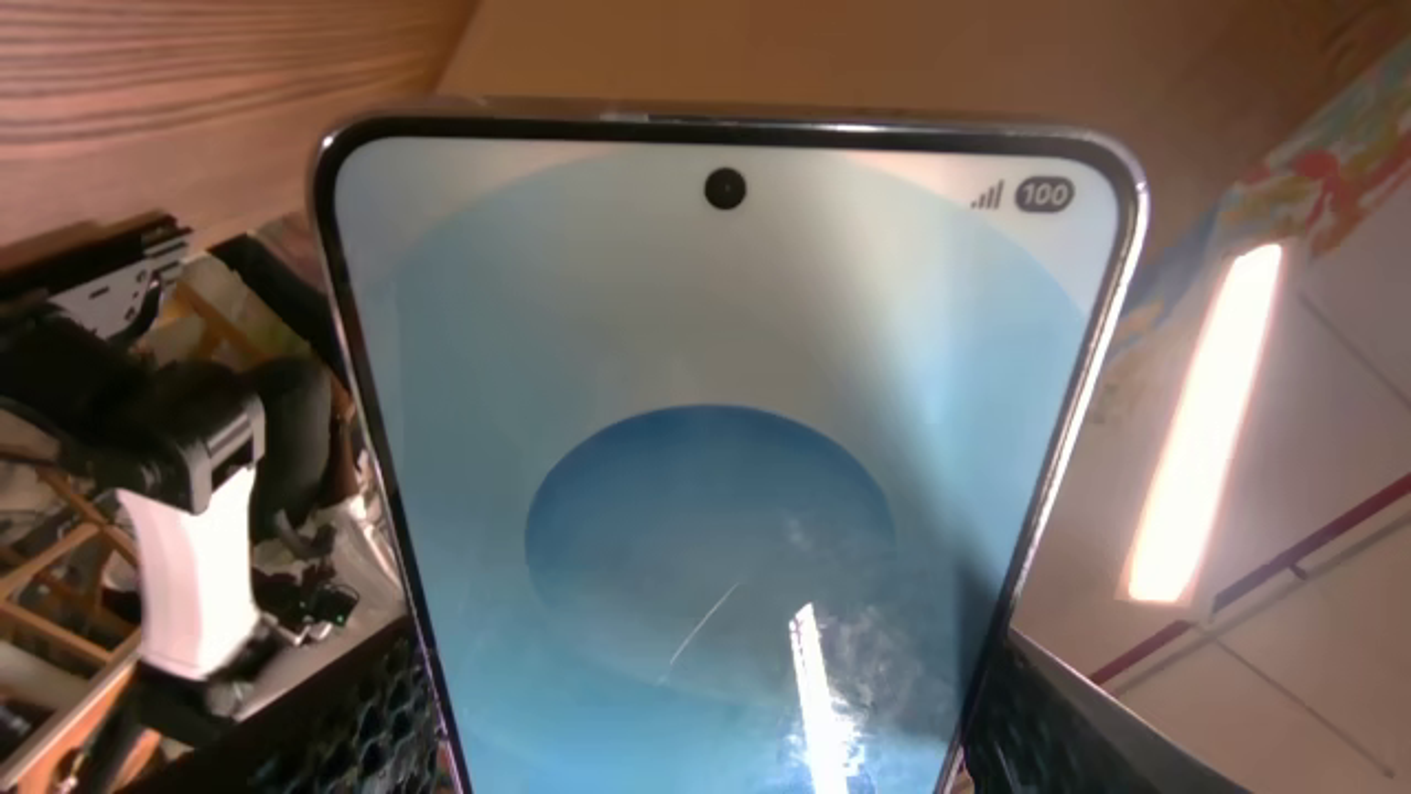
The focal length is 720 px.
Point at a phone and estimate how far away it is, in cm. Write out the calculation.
Position in the image: (728, 331)
Edges: (375, 454), (1065, 454)
Size in pixels = 1065 - 375 = 690 px
Real size ≈ 7.1 cm
Distance = focal length × real size / size in pixels = 720 × 7.1 / 690 = 7.4 cm
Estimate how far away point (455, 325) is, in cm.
6.8
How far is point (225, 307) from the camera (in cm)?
169.1
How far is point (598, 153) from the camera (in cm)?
6.1
